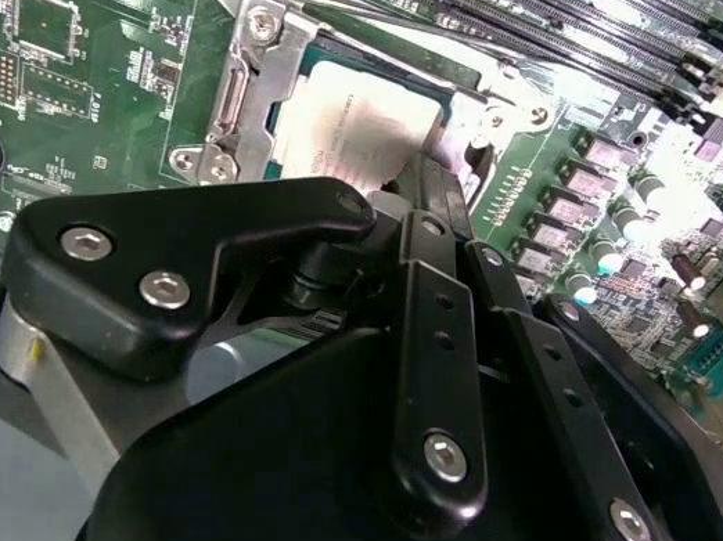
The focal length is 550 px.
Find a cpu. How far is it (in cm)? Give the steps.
Pixel: (353, 125)
Endpoints: (281, 111), (416, 152)
Size in pixels = √((416 - 281)² + (152 - 111)²) = 141 px
Physical size ≈ 4.1 cm
Depth = focal length · physical size / size in pixels = 550 · 4.1 / 141 = 16.0 cm
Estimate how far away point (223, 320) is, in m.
0.098
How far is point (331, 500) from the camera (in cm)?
6.2
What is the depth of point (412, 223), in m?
0.123
